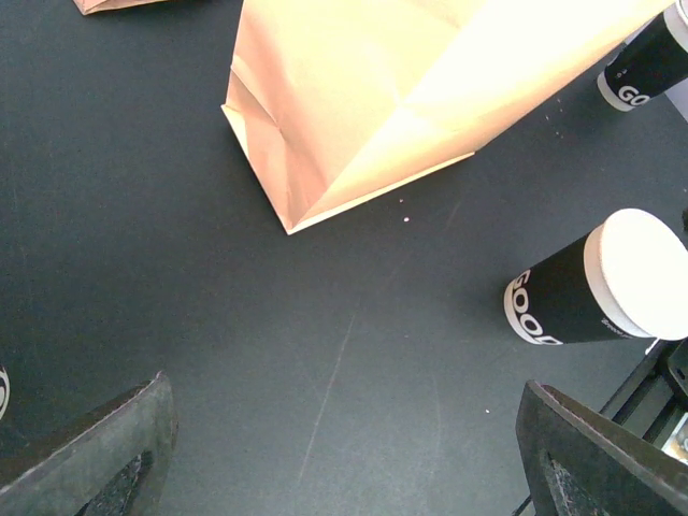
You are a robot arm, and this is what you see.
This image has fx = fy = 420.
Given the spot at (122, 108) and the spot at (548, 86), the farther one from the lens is the spot at (122, 108).
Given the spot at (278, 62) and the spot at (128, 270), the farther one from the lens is the spot at (128, 270).
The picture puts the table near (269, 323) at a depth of 28.4 cm.
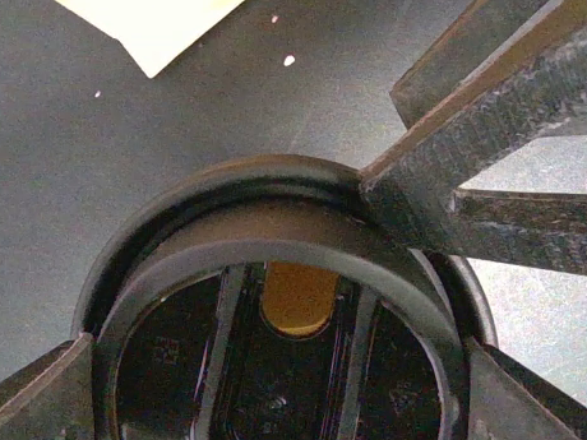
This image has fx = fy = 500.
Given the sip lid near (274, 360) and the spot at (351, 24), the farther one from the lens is the spot at (351, 24).
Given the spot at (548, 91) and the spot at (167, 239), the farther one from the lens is the spot at (167, 239).
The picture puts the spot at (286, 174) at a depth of 9.6 cm.
